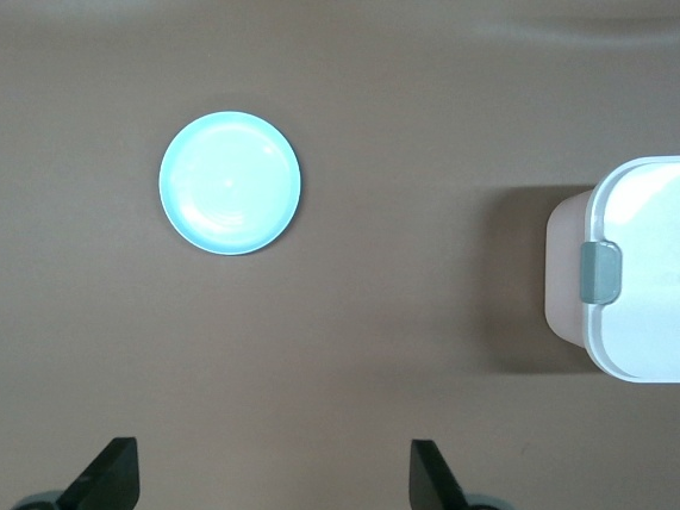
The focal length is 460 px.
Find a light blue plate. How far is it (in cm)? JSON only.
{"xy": [229, 178], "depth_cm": 61.7}
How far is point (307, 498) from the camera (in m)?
0.65
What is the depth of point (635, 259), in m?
0.48
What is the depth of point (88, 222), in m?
0.62
